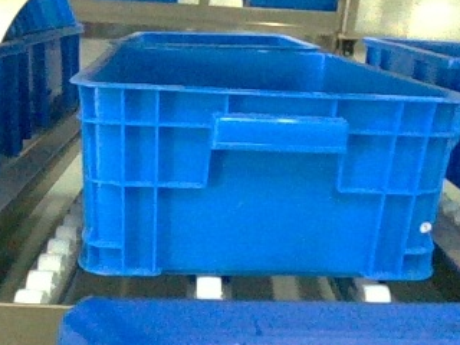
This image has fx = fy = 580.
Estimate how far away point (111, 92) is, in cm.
42.7
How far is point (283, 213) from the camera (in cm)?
47.8
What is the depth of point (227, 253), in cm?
49.3
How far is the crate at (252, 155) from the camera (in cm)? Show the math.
Real size ≈ 29.3 cm
Endpoints: (82, 153), (449, 159)
Apparent size = √((449 − 82)² + (159 − 153)²) = 367 px
Depth = focal length × real size ÷ apparent size = 580 × 29.3 ÷ 367 = 46.3 cm
